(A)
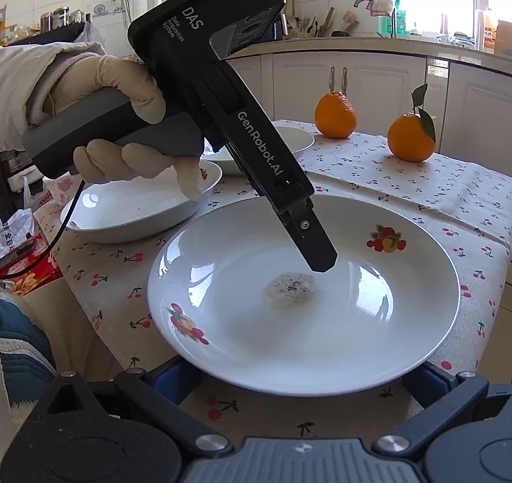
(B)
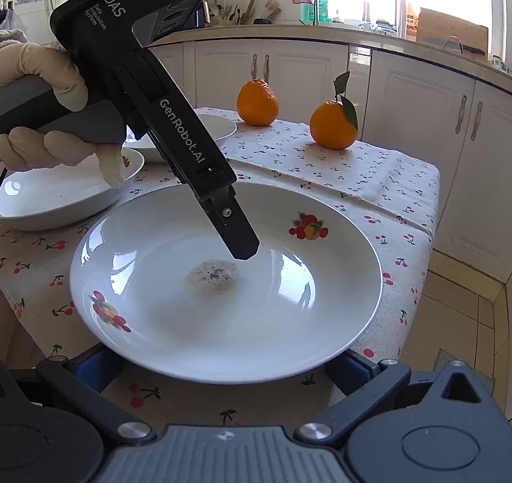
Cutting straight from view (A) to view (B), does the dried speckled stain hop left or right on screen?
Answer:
left
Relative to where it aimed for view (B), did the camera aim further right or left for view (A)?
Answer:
left
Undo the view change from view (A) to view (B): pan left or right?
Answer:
left
